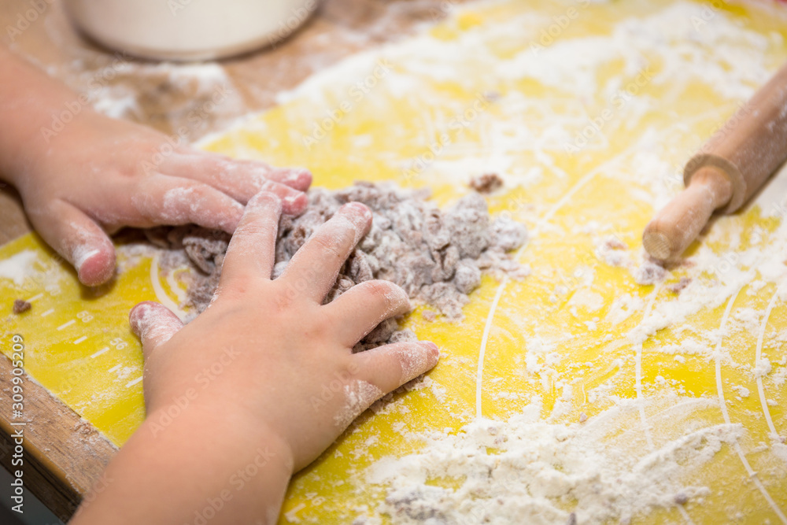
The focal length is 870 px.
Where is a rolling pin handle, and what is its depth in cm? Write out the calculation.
Pixel: (687, 214)
Endpoints: (650, 255), (724, 172)
Size in pixels = sqrt((724 - 650)^2 + (255 - 172)^2) = 111 px
Real size: about 4.6 cm
Distance from the camera = focal length * real size / size in pixels = 870 * 4.6 / 111 = 36.1 cm
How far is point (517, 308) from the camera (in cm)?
35.2
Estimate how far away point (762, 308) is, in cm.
35.0
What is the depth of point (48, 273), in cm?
36.7
